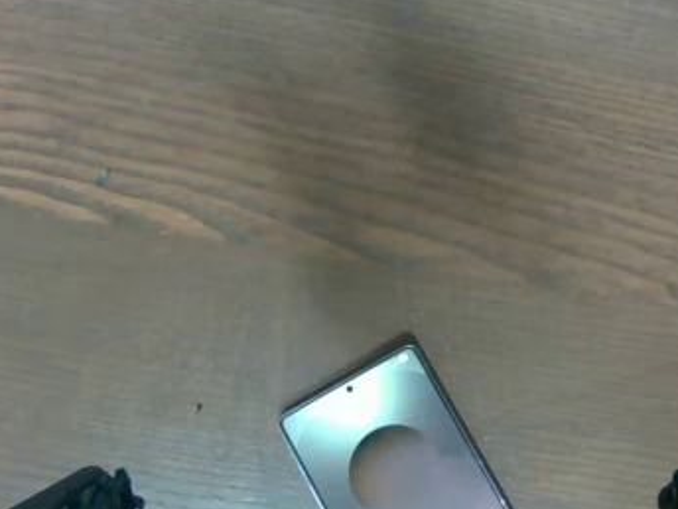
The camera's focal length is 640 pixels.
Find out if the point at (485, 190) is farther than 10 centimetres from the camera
Yes.
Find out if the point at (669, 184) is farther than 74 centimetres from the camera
No.
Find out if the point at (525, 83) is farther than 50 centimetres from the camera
No.
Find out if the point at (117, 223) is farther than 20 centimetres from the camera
Yes.
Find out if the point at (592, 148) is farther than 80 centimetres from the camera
No.
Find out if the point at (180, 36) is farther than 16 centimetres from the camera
Yes.
